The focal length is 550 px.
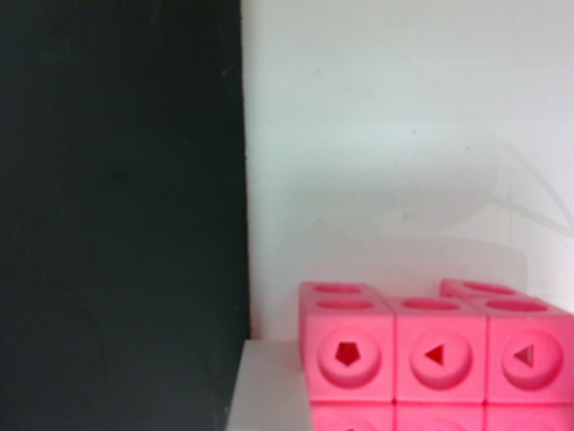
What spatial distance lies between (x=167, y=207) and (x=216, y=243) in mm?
17

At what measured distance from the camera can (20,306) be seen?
15.8cm

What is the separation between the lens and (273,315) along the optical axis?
159 millimetres

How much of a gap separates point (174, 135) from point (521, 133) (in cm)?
9.7

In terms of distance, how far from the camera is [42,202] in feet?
0.513

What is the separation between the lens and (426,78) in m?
0.154

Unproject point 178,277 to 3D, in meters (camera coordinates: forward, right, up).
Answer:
(0.158, -0.032, -0.018)

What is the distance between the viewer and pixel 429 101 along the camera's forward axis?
0.154m

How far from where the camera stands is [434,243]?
0.157 m

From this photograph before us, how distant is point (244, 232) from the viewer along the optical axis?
157mm

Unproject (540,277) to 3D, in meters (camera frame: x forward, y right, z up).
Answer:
(0.158, 0.072, -0.018)

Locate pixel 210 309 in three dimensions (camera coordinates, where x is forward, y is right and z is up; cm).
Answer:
(15.9, -2.2, -2.7)

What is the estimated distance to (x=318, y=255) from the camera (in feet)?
0.515

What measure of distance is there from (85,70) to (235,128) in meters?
0.044

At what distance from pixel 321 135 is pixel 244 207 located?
3.0cm

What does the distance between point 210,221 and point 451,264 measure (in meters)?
0.070

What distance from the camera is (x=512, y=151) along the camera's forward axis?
15.5 centimetres

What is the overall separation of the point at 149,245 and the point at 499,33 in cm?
11.4
